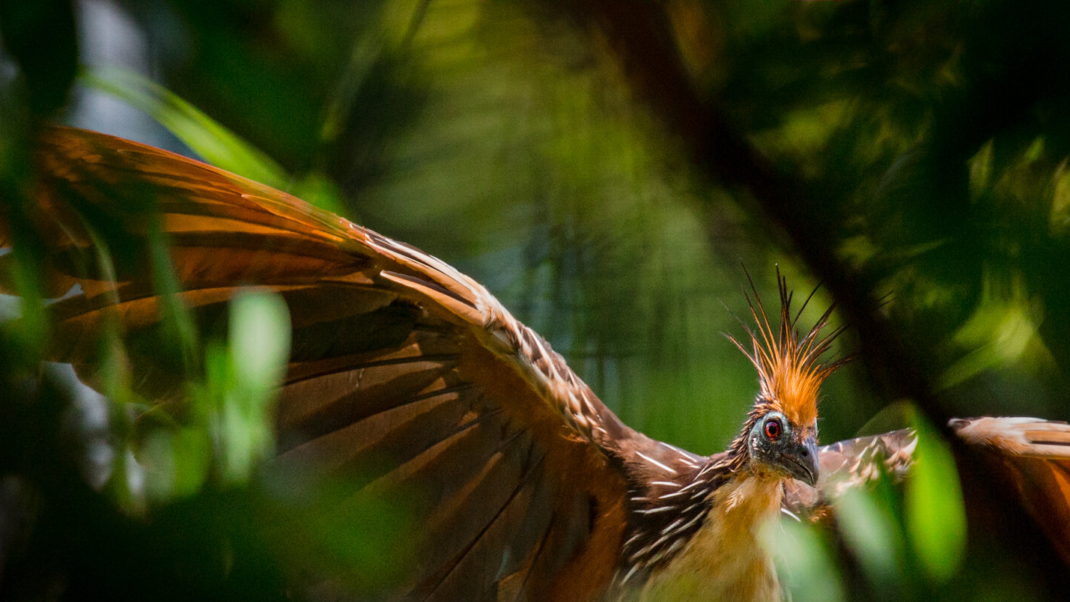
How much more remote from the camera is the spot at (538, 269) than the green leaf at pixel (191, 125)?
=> 21.8 centimetres
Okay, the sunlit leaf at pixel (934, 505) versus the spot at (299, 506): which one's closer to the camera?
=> the spot at (299, 506)
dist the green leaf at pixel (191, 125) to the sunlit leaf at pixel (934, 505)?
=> 36.1 centimetres
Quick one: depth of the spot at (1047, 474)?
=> 67.4 centimetres
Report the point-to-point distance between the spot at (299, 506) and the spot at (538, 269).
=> 38.2 centimetres
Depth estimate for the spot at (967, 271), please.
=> 36.1 centimetres
